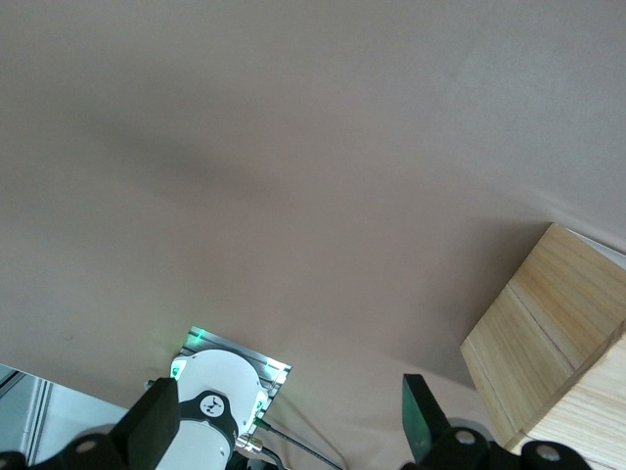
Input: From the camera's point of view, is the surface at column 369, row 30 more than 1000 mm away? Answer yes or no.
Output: no
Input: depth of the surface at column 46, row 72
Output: approximately 513 mm
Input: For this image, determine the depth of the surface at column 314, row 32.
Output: approximately 471 mm
